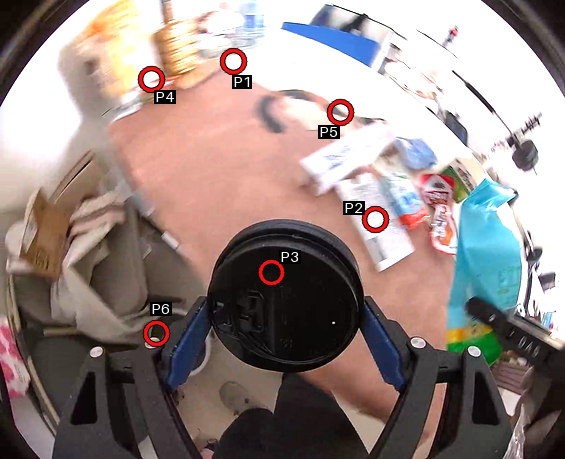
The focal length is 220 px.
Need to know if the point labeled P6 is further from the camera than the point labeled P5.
Yes

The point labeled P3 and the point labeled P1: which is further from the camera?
The point labeled P1

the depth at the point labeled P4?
34.0 centimeters

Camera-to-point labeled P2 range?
31.4 centimeters

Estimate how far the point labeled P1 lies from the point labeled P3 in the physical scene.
60.0 centimeters

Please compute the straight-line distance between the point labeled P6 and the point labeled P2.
81.3 centimeters

